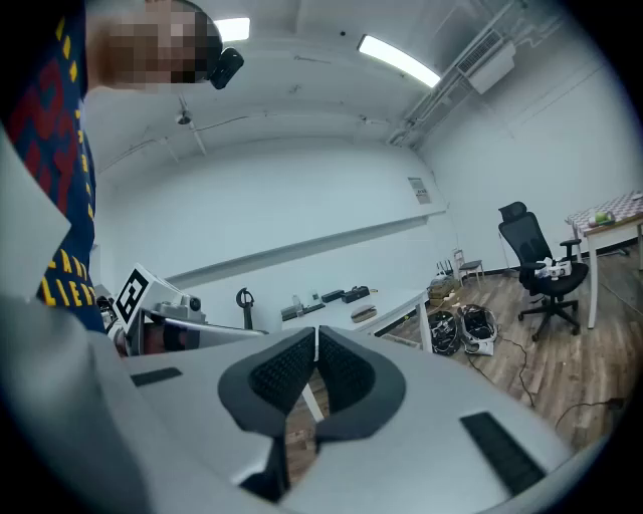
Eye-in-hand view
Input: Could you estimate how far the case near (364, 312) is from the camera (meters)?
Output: about 0.85 metres
